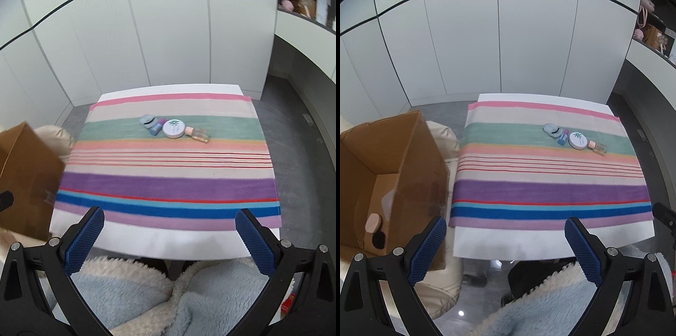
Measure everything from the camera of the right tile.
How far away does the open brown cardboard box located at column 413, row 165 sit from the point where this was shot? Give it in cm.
21.8 centimeters

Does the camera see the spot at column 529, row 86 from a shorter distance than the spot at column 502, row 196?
No

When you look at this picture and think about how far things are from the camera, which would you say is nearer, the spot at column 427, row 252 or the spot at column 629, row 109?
The spot at column 427, row 252

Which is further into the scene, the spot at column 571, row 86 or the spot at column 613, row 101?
The spot at column 613, row 101

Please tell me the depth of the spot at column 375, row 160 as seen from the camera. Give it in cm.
35.0 centimeters

